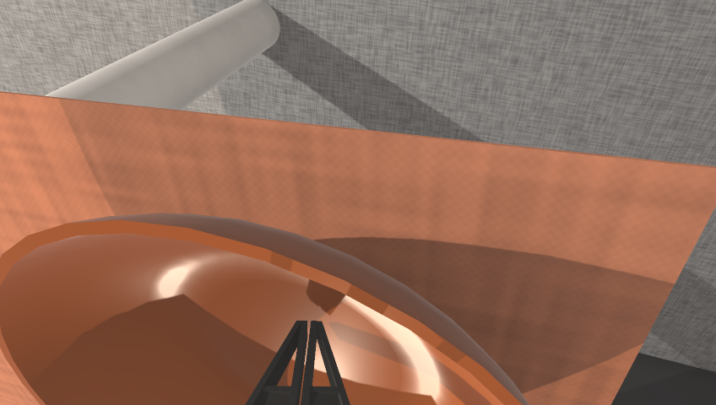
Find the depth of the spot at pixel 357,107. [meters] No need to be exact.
Roughly 0.89 meters.

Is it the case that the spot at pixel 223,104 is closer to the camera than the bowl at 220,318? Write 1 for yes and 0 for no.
0

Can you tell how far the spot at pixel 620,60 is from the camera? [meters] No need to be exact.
Roughly 0.71 meters.

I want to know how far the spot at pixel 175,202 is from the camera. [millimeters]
Roughly 131 millimeters.

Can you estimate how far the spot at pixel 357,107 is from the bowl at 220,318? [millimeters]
Roughly 768 millimeters.

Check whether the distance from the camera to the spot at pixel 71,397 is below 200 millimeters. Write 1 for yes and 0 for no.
1

